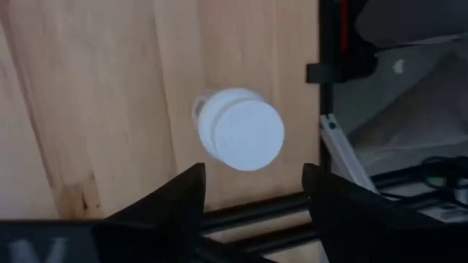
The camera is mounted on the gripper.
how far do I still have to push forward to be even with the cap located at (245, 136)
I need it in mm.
Around 58mm to go.
